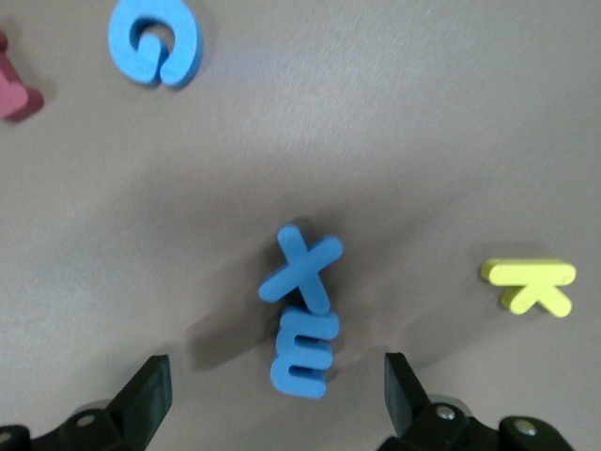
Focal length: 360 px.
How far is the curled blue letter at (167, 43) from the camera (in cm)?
12.8
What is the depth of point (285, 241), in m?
0.139
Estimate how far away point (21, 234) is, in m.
0.147
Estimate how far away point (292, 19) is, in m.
0.131
